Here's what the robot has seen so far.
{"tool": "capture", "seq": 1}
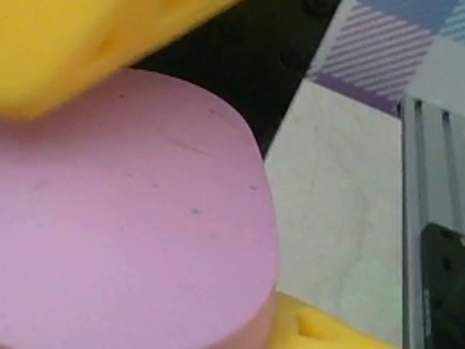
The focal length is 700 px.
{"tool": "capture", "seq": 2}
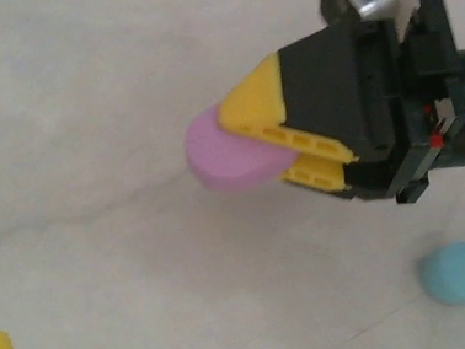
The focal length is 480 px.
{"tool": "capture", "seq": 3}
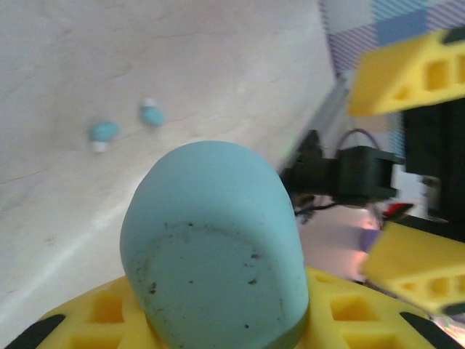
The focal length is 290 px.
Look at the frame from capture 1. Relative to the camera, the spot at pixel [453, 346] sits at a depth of 51 cm.
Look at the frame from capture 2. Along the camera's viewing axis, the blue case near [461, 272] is 32 cm out.
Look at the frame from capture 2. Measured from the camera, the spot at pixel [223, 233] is 30 cm away.
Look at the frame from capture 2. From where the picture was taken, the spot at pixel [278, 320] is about 29 cm away.
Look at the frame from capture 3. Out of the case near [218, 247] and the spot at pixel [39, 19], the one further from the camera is the spot at pixel [39, 19].
